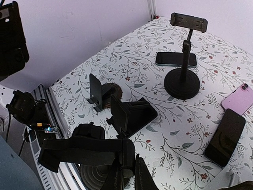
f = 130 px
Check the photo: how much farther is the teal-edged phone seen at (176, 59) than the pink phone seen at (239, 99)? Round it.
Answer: 0.14 m
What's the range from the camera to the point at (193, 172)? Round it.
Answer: 0.24 m
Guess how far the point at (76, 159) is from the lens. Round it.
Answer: 0.10 m
